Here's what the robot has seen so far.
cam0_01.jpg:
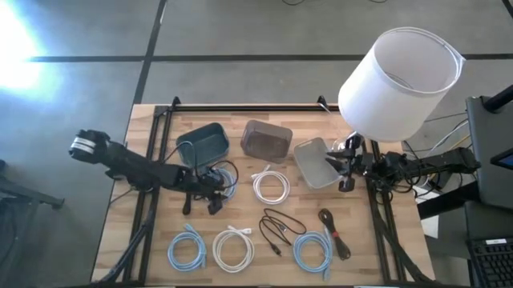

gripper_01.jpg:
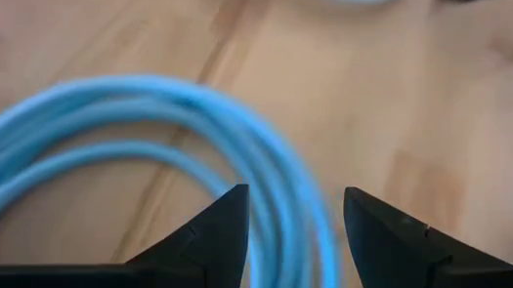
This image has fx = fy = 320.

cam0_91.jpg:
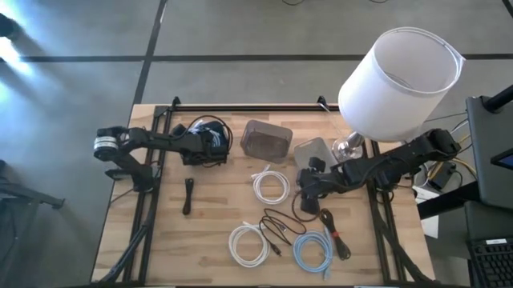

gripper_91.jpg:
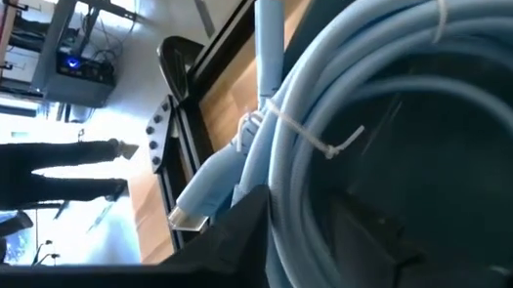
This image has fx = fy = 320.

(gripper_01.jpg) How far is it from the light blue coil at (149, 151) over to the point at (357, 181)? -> Roughly 9.9cm.
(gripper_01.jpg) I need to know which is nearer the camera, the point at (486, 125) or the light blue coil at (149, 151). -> The light blue coil at (149, 151), I think.
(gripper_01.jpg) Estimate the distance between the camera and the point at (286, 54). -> It's 16.7cm away.
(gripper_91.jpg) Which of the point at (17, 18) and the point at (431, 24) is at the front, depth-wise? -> Going with the point at (431, 24).
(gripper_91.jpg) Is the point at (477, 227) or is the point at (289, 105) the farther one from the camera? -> My answer is the point at (477, 227).
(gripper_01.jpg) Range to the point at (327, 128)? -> It's 16.0cm away.
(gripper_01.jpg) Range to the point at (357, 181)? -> I'd say 15.5cm.
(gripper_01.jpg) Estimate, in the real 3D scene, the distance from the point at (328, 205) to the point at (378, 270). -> 7.0cm or so.
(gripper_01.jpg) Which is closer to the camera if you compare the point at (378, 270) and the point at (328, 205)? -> The point at (378, 270).
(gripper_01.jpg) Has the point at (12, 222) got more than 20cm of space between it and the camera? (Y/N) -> N
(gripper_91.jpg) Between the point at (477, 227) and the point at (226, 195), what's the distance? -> The distance is about 10.4cm.
